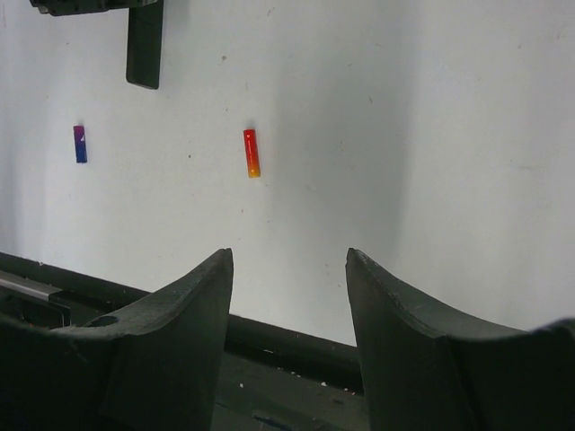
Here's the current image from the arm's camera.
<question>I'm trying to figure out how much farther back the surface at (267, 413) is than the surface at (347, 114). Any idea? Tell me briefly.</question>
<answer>Around 6.2 centimeters, I think.</answer>
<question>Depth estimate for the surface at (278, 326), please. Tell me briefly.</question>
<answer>Looks like 34.0 centimeters.</answer>
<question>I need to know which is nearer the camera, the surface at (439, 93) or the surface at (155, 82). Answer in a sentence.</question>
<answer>Pretty sure it's the surface at (439, 93).</answer>
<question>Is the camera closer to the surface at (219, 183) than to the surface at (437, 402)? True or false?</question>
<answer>False</answer>
